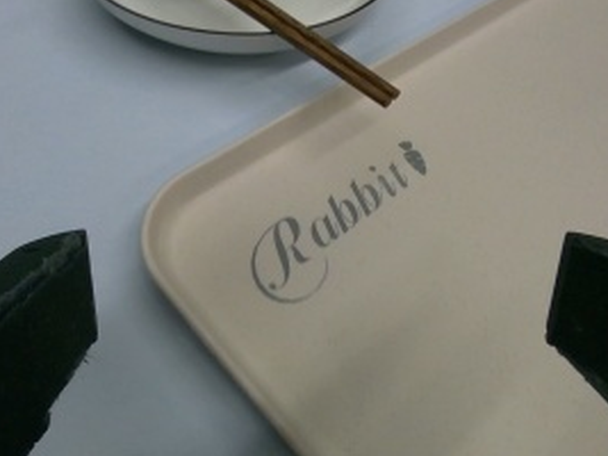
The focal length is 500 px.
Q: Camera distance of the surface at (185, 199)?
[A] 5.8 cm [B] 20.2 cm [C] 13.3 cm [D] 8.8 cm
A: B
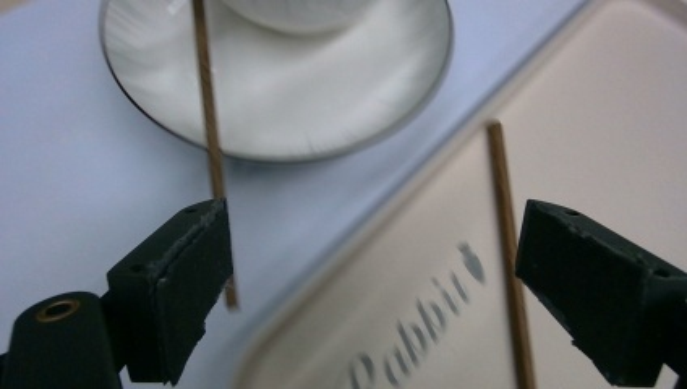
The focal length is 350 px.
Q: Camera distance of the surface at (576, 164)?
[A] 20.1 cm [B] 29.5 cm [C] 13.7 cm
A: A
